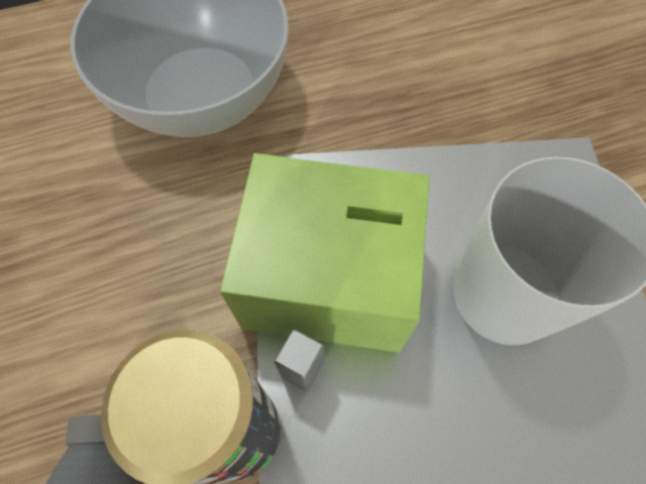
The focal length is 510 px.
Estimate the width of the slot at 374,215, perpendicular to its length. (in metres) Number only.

0.008

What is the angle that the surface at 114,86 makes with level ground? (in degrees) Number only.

58

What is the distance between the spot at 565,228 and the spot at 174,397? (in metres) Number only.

0.241

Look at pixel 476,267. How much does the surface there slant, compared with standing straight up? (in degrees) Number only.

3

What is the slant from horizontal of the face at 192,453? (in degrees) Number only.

0

